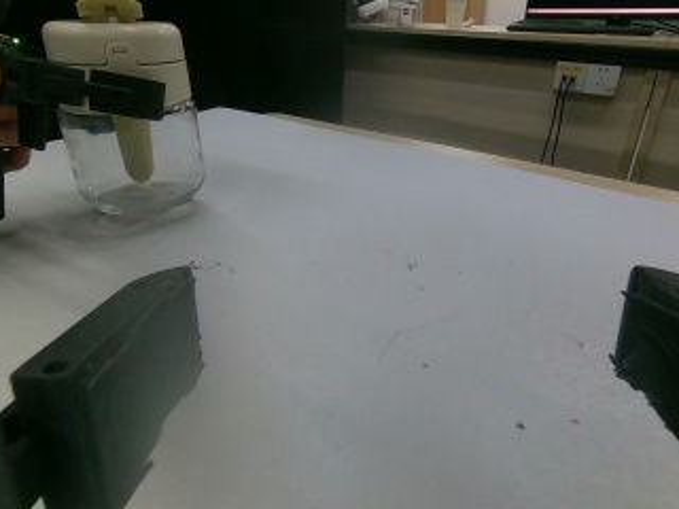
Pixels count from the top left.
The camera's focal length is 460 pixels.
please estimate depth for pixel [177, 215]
0.35 m
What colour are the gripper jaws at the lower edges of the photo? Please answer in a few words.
Black or dark grey
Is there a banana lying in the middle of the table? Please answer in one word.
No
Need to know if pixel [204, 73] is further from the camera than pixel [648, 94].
no
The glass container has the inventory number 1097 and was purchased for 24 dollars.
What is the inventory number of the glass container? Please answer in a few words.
1097
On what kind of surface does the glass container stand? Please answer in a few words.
A white tabletop
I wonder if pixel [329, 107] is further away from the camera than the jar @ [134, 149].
yes
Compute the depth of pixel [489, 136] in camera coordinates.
1.52 m
